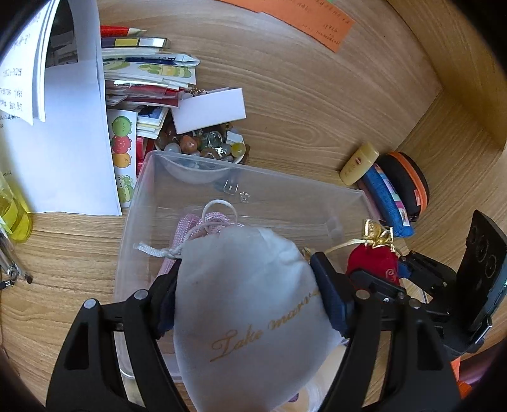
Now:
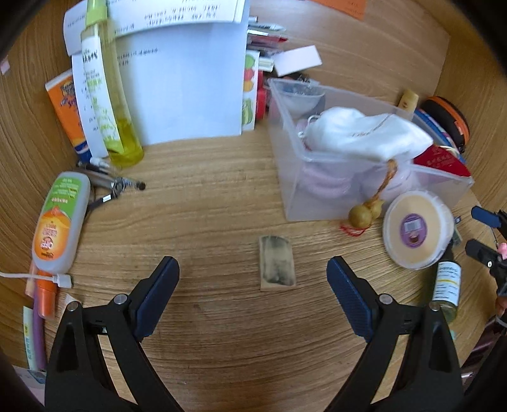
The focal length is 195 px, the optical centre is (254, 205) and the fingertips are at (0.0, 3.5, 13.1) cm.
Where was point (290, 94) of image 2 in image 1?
[184, 167]
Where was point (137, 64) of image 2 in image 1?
[11, 128]
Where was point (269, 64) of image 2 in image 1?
[153, 127]
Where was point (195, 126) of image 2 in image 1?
[73, 203]
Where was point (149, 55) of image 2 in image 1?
[20, 123]
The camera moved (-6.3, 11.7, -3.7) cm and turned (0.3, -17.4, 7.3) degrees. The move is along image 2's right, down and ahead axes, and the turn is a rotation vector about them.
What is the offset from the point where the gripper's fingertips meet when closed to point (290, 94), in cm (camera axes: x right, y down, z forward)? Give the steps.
In image 1: (184, 167)
Lens distortion: too large to triangulate
Depth ≈ 22.4 cm
Right of the camera ≈ 4.8 cm
Down from the camera ≈ -14.6 cm
From the fingertips = (right, down, depth) − fingertips = (4.8, -14.6, 22.4) − (0.0, 3.5, 13.1) = (4.8, -18.1, 9.3) cm
Is that point where the fingertips would close? no
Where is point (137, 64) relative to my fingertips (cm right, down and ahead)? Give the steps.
In image 1: (11, 128)
Lens distortion: too large to triangulate
Depth ≈ 14.2 cm
Right of the camera ≈ -12.8 cm
Down from the camera ≈ -15.4 cm
From the fingertips = (right, down, depth) − fingertips = (-12.8, -15.4, 14.2) − (0.0, 3.5, 13.1) = (-12.8, -18.9, 1.1) cm
Is that point where the fingertips would close? no
